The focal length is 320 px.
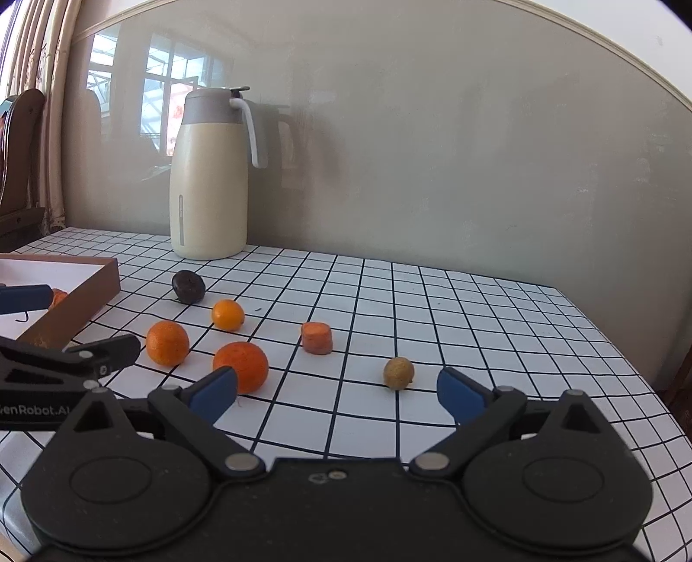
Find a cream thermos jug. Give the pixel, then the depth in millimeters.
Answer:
[209, 177], 433 millimeters

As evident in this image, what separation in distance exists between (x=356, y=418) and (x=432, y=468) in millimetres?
182

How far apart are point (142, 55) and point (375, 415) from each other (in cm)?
81.5

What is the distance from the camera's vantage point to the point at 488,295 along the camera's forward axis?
1.514ft

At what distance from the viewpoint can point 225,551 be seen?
0.112 feet

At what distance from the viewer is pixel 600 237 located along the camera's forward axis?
497mm

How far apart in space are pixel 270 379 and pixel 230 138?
36.5 centimetres

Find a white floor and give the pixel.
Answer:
(45,273)

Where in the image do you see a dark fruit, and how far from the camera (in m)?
(188, 287), 0.345 m

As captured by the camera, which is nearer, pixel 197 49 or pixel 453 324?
pixel 453 324

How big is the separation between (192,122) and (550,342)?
1.936ft

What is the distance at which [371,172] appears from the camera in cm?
53.0

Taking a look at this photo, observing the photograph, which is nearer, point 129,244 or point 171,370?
point 171,370

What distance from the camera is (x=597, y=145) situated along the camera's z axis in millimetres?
429

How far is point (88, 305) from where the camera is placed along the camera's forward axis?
0.28 meters

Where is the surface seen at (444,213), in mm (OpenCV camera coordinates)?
(187, -143, 538)

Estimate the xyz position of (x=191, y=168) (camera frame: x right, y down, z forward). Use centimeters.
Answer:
(-21.9, -18.8, 42.3)

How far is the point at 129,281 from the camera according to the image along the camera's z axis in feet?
1.28

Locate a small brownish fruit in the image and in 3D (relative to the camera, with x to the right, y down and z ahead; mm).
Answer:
[398, 372], at (48, 62, 251)

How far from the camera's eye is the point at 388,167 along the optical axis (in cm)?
52.2

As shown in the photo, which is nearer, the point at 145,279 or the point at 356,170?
the point at 145,279
